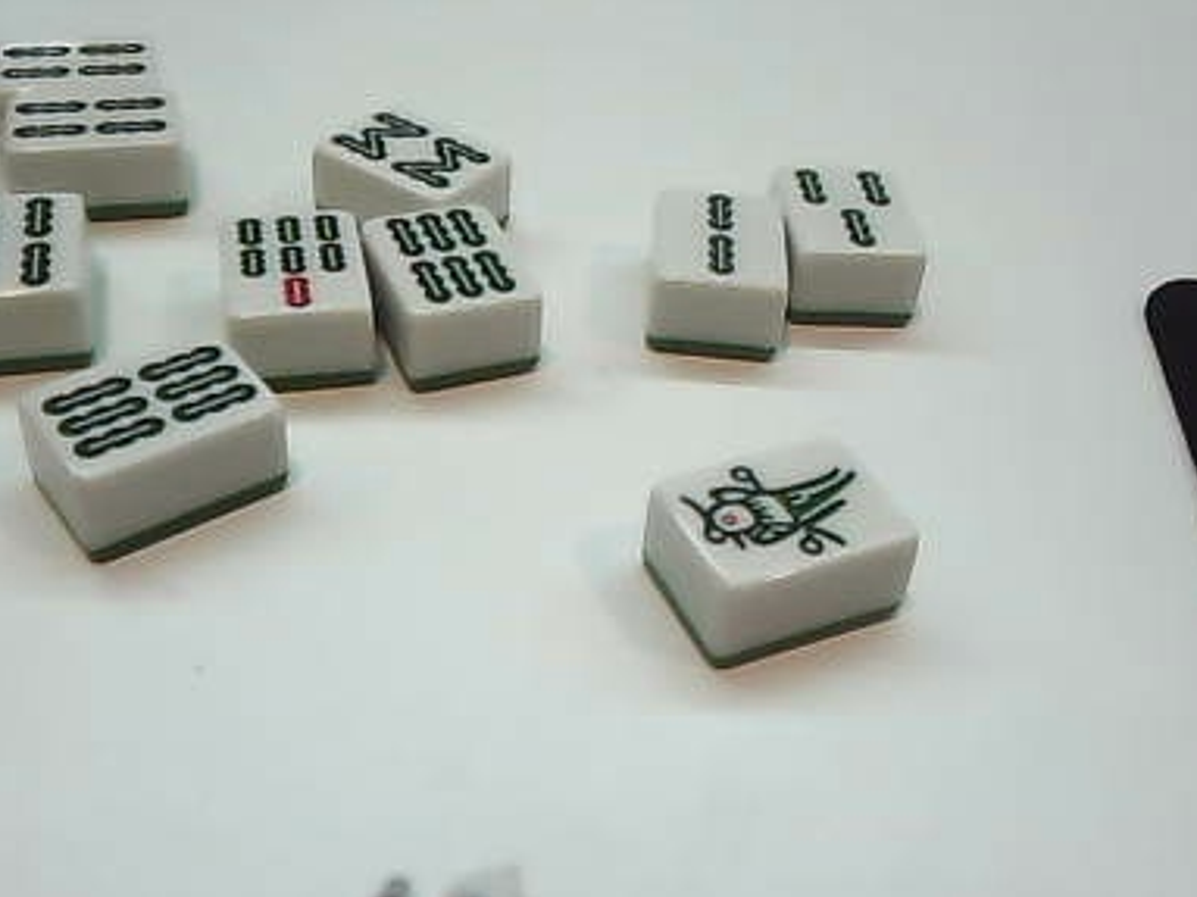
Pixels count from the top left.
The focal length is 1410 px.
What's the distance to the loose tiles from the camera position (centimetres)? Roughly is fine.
28 cm
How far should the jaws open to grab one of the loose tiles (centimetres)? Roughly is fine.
5 cm
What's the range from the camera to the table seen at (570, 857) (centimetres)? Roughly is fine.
23 cm
